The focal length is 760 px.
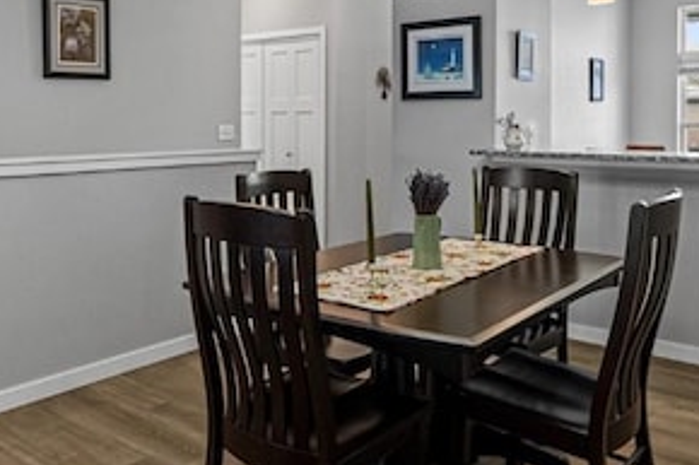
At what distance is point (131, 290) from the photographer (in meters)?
3.78

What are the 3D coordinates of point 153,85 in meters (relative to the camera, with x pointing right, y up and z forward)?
(-1.16, 0.87, 4.36)

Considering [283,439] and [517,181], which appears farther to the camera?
[517,181]

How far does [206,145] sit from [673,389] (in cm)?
293

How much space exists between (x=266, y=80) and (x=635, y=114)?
4.15 metres

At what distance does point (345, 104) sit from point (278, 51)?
0.81m

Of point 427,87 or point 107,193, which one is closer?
point 107,193

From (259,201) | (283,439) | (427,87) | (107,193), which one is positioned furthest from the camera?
(427,87)

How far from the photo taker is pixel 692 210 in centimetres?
378

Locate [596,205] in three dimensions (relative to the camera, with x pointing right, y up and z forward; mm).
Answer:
(1297, 155, 4043)

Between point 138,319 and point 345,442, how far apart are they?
87.9 inches

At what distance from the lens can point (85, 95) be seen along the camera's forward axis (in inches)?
158

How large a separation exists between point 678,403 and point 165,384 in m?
2.25

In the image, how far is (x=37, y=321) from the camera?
11.2 feet

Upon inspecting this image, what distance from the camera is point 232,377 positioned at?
6.45 feet

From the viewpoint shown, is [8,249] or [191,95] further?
[191,95]

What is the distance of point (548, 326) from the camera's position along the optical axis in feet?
9.53

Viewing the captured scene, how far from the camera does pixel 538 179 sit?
3.05 m

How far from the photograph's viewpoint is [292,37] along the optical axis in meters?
5.99

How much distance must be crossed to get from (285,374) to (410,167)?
2648 millimetres

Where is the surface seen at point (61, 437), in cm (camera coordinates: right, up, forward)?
(-112, -78, 302)

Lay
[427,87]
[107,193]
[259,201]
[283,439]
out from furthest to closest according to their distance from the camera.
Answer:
1. [427,87]
2. [107,193]
3. [259,201]
4. [283,439]

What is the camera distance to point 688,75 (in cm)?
776
